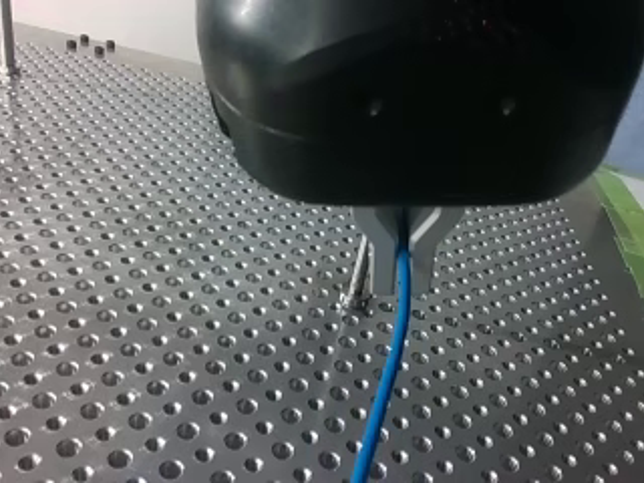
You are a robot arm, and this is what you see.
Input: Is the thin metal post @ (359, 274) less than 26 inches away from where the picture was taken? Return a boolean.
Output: true
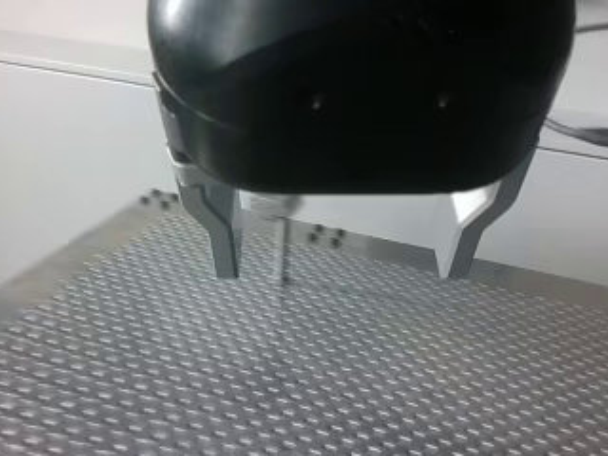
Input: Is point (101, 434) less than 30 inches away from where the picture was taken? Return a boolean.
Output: true
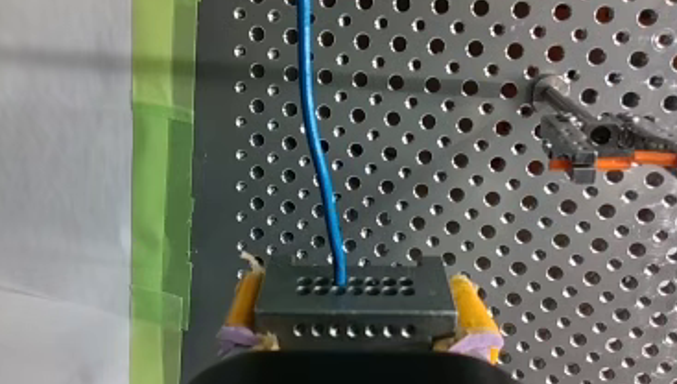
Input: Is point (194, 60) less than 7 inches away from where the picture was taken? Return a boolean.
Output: false
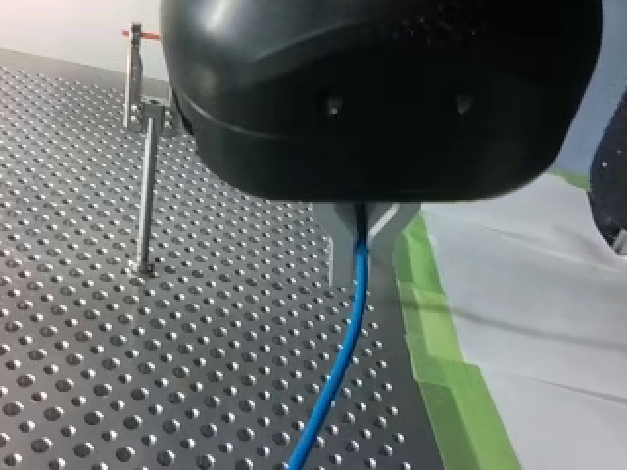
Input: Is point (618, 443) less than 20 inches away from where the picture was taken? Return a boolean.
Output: true
